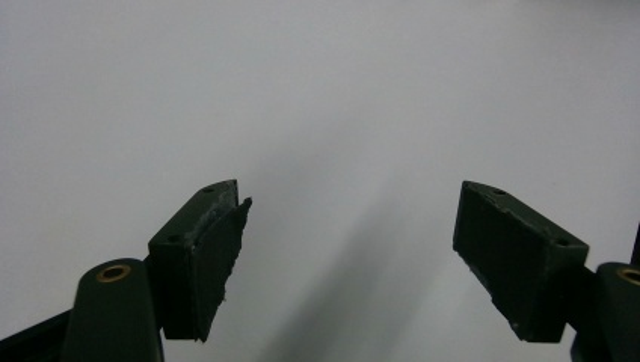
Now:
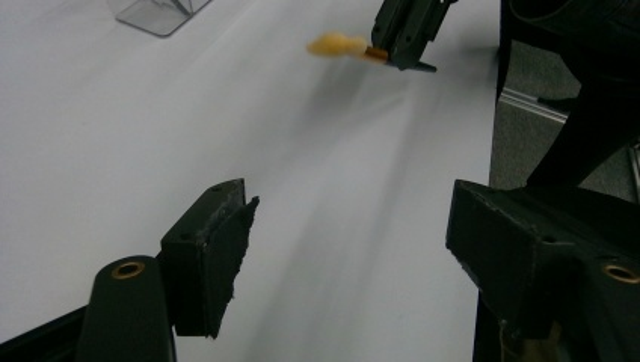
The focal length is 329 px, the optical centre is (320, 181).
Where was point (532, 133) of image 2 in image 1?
out of view
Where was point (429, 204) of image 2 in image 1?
[596, 97]
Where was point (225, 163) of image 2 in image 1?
[386, 31]
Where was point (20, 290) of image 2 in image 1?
[215, 89]
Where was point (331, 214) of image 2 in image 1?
[488, 87]
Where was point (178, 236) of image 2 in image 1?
on the gripper
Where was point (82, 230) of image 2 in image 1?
[262, 58]
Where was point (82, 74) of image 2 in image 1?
out of view
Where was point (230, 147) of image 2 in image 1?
[391, 19]
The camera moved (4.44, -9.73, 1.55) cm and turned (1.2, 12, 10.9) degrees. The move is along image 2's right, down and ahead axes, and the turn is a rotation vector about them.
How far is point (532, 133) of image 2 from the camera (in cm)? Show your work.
Match in image 1: out of view, so can't triangulate
Depth by eye ≈ 116.8 cm
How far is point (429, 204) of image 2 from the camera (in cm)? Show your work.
Match in image 1: (596, 97)
Lens distortion: small
With the camera's turn undone = (596, 97) rotated by (-1.2, -12, -10.9) degrees = (478, 77)
Parallax in y = 77 − 204 = -127 px
Pixels from centre = 77 − 181 = -104 px
Depth = (focal length × move down − pixels from centre × move ahead) / parallax = (329 × (-9.73) − (-104) × 1.55) / (-127) = (-3201.17 − (-161.2)) / (-127) = -3039.97 / (-127) = 23.9 cm
